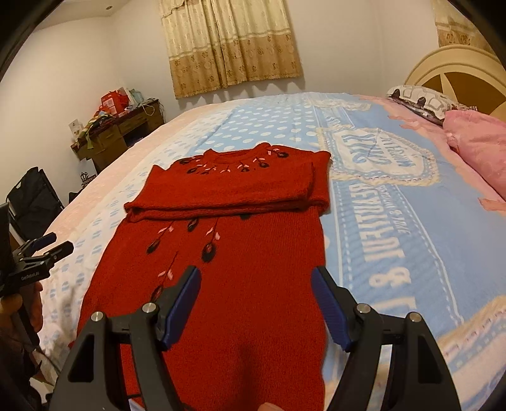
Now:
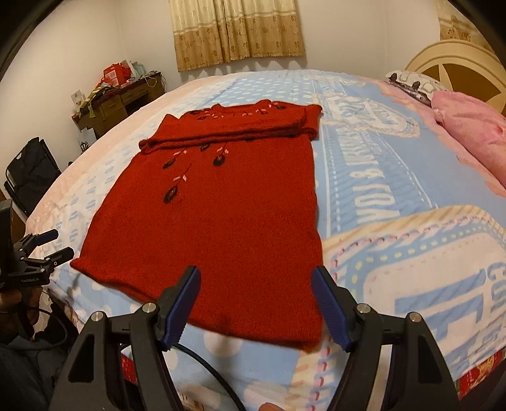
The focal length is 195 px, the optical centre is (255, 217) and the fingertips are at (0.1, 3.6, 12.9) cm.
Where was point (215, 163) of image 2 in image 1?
[204, 257]
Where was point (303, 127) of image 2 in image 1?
[311, 198]
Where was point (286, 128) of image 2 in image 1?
[290, 201]
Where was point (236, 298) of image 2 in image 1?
out of view
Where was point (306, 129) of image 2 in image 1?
[315, 201]
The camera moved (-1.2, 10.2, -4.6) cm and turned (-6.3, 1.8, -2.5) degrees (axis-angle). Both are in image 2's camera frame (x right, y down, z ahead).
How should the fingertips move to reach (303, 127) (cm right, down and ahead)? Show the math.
In image 1: (311, 198)
Lens distortion: too large to triangulate
Estimated depth ~ 29.9 cm
Right of the camera ~ 8.2 cm
Down from the camera ~ -15.2 cm
Offset = (right, down, depth) - fingertips = (8.2, -15.2, 29.9) - (0.1, 3.6, 12.9) = (8.1, -18.8, 17.0) cm
Between the fingers? no
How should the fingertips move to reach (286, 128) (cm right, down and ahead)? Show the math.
In image 1: (290, 201)
Lens distortion: too large to triangulate
Estimated depth ~ 30.7 cm
Right of the camera ~ 5.4 cm
Down from the camera ~ -15.2 cm
Offset = (right, down, depth) - fingertips = (5.4, -15.2, 30.7) - (0.1, 3.6, 12.9) = (5.3, -18.8, 17.8) cm
Between the fingers? no
